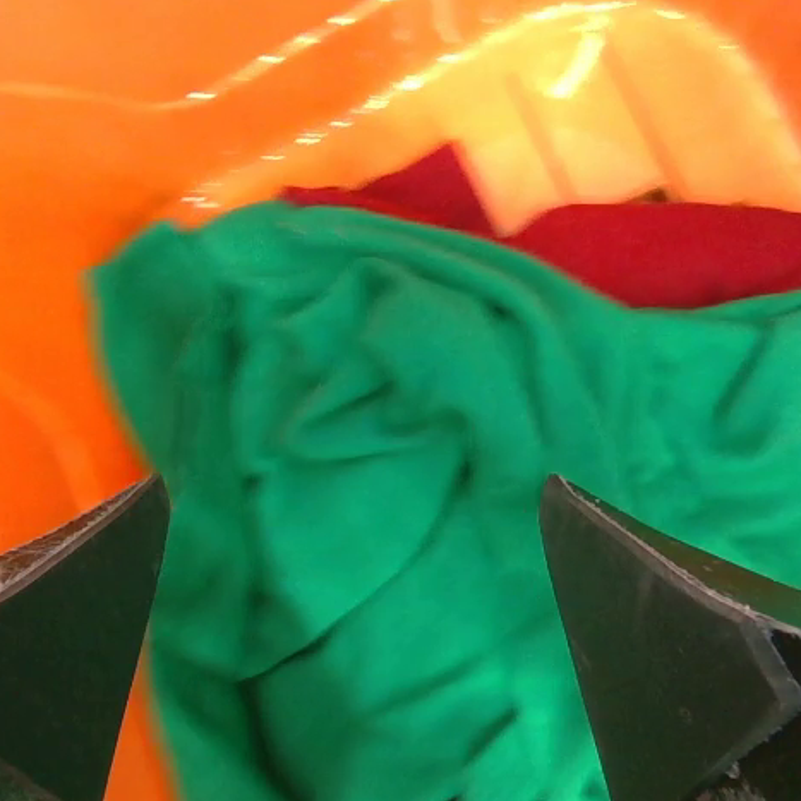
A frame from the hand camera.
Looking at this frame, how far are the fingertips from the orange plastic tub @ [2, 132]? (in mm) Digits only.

132

